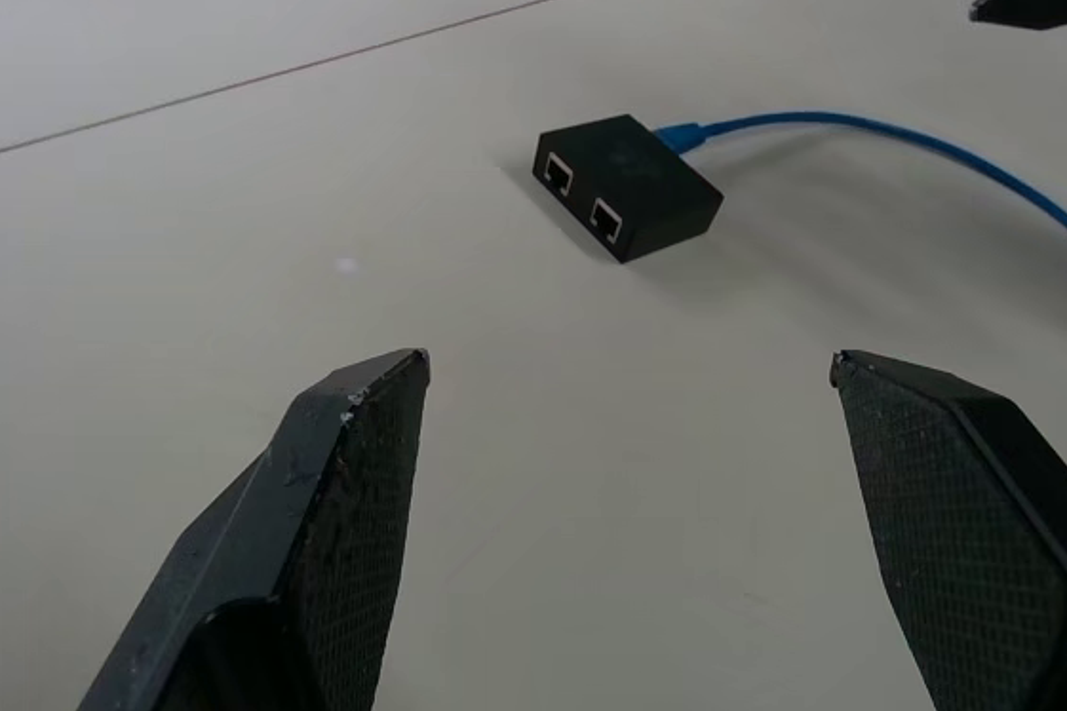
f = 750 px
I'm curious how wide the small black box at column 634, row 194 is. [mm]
57
